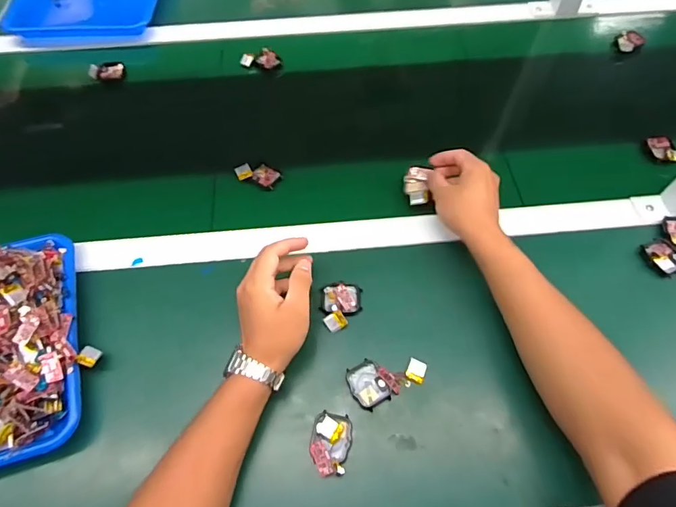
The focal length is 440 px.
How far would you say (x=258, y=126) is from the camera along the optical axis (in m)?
0.73

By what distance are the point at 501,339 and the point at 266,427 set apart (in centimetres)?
25.7

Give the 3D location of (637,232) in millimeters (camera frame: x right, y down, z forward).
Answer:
(366, -26, 538)

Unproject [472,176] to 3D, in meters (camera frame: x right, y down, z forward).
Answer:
(0.152, -0.087, 0.496)

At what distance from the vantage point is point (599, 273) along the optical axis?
0.52 m

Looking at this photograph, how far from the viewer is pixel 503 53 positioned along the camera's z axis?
0.87m

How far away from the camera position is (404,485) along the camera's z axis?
1.392 ft

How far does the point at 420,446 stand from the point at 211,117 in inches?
22.96

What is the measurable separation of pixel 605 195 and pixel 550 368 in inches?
16.62

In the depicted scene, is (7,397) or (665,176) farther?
(665,176)

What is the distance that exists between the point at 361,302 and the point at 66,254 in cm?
34.3

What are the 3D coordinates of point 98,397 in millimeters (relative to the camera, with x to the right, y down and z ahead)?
(-255, 153, 467)

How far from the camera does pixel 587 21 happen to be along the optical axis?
2.415 feet

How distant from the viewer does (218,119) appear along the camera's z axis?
0.73 m

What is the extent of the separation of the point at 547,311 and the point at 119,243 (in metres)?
0.50

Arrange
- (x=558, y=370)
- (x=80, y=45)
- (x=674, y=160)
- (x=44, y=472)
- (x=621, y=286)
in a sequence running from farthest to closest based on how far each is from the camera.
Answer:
(x=80, y=45), (x=674, y=160), (x=621, y=286), (x=44, y=472), (x=558, y=370)

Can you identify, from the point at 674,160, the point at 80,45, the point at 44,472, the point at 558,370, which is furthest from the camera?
the point at 80,45

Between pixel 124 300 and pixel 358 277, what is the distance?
0.27m

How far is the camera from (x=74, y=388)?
1.436 ft

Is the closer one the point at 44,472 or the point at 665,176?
the point at 44,472

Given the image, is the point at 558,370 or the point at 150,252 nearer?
the point at 558,370

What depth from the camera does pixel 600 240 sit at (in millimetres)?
525

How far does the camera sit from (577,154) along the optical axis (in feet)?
2.37
